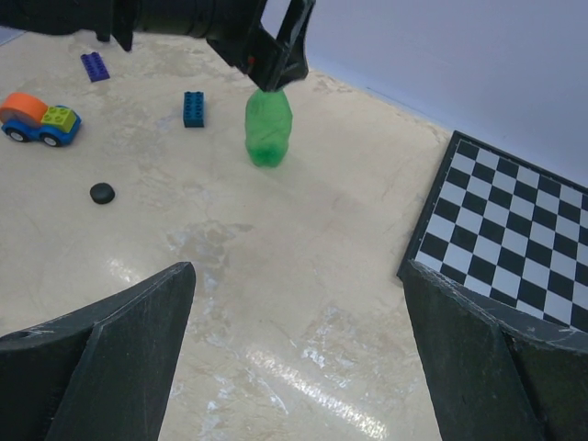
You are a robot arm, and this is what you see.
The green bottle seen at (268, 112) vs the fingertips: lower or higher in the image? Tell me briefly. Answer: In the image, the green bottle seen at (268, 112) appears higher than the fingertips.
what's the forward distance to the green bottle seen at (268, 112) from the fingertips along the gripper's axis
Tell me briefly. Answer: 33.3 cm or so.
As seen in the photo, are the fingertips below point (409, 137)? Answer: Yes.
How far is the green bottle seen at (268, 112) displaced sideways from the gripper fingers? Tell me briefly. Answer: Probably 4.2 cm to the left.
